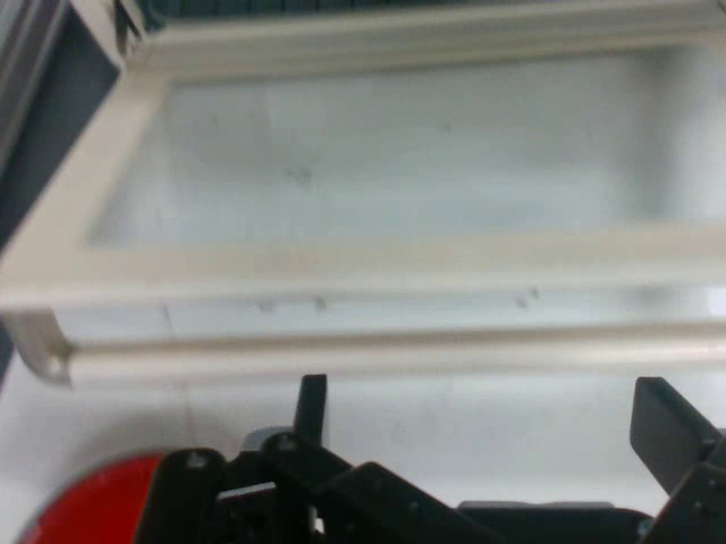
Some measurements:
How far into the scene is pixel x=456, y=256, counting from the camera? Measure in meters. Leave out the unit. 0.283
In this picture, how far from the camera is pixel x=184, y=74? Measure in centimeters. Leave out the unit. 46.5
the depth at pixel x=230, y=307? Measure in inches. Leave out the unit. 17.4
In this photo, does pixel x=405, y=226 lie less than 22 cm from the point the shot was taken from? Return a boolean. false
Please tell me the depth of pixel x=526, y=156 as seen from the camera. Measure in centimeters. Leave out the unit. 46.5
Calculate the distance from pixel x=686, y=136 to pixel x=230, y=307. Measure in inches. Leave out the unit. 12.6
